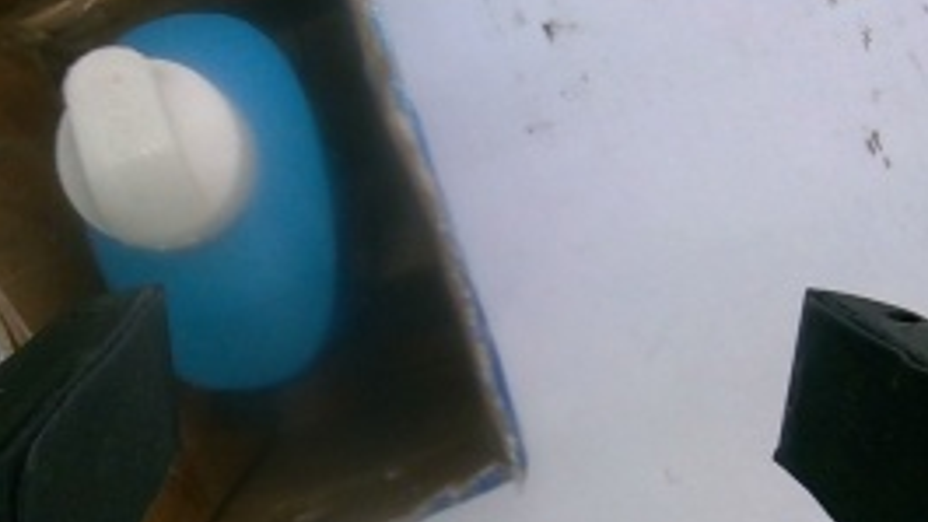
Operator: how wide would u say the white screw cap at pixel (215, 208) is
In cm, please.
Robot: 3.3 cm
